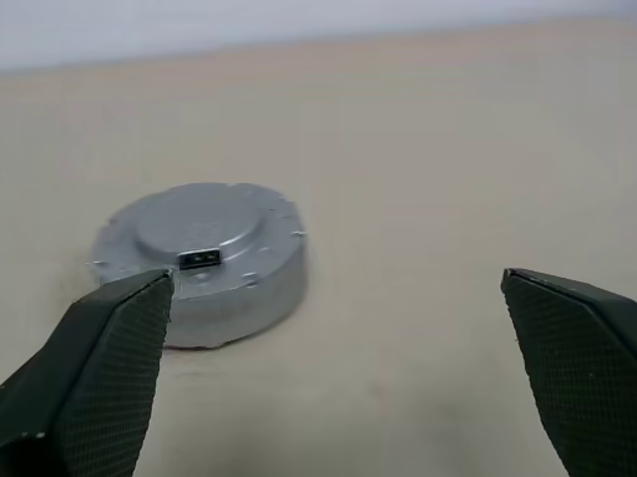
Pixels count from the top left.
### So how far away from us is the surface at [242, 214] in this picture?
The camera is 7.9 inches from the surface at [242, 214].

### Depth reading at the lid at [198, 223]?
Close to 7.7 inches.

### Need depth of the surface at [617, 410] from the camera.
I'd estimate 2.7 inches.

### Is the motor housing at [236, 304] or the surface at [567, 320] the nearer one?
I'd say the surface at [567, 320].

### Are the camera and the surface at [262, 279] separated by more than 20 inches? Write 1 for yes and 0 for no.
0

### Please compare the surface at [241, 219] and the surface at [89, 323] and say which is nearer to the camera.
The surface at [89, 323] is nearer the lens.

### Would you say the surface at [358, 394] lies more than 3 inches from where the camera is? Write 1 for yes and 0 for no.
1

